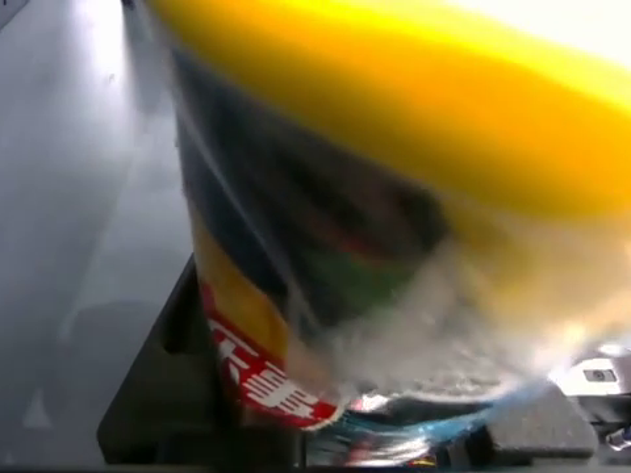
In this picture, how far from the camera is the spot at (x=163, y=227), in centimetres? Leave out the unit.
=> 24.5
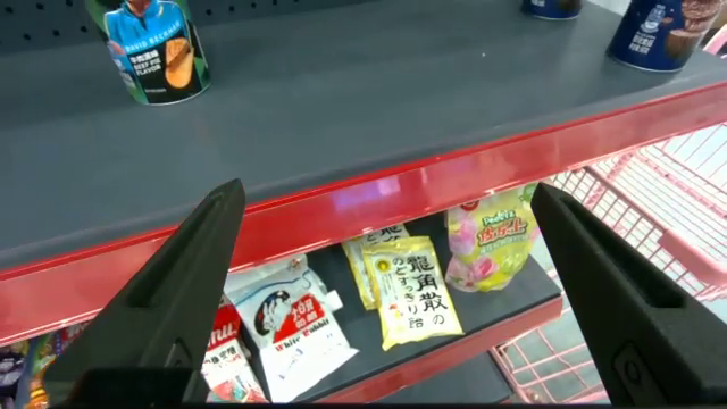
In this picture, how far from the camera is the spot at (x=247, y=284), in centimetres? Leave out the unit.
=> 58.8
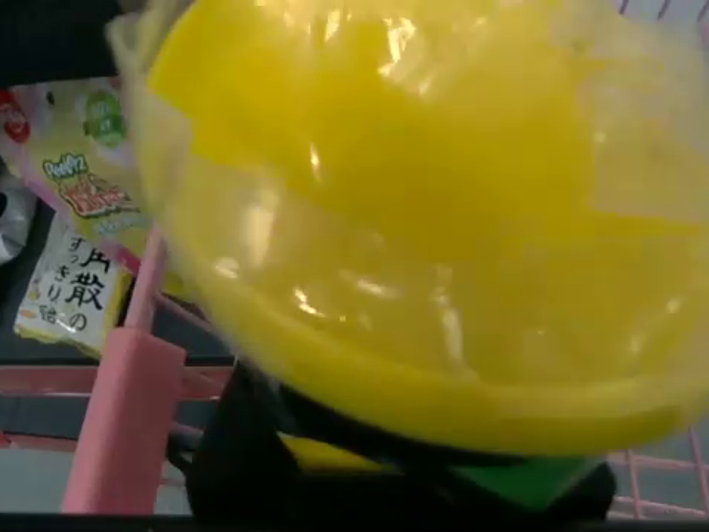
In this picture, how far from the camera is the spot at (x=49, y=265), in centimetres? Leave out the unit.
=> 47.0
